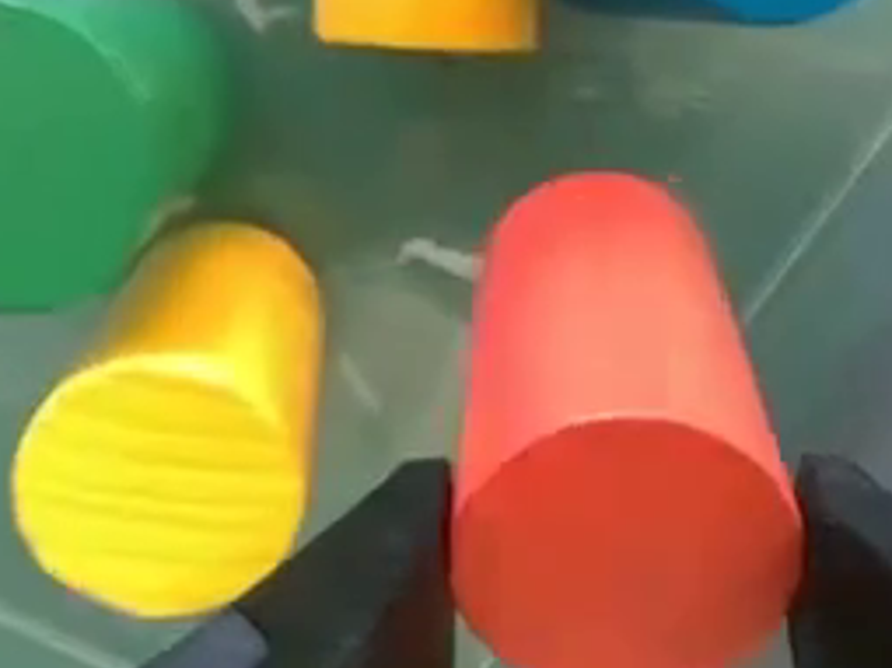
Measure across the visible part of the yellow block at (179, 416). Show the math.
Actual size ≈ 2.8 cm
Endpoints: (92, 356), (305, 503)
Size in pixels = √((305 - 92)² + (503 - 356)²) = 259 px
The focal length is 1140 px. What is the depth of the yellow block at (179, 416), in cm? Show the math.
Depth = focal length × actual size / size in pixels = 1140 × 2.8 / 259 = 12.3 cm
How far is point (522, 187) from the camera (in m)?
0.185
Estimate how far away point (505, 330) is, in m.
0.116
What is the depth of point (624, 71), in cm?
18.3
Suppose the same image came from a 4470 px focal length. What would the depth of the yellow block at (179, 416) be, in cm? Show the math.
Depth = focal length × actual size / size in pixels = 4470 × 2.8 / 259 = 48.3 cm
